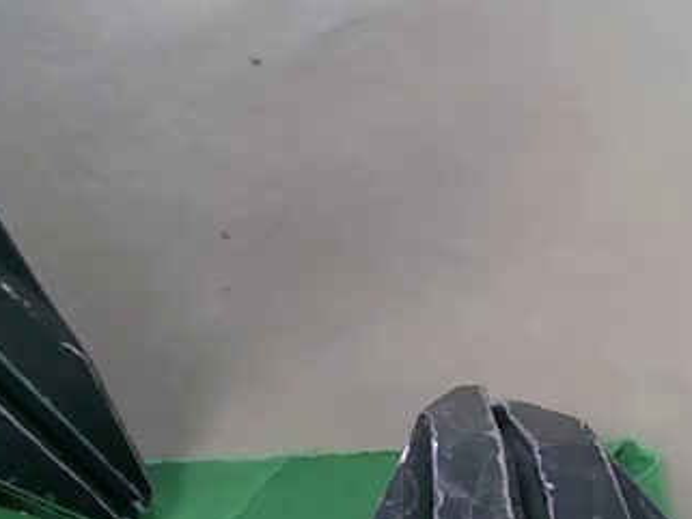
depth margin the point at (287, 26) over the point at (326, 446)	6.9 cm
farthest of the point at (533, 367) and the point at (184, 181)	The point at (184, 181)
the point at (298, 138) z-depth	15.5 cm
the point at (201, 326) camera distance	12.9 cm
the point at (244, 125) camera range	16.0 cm
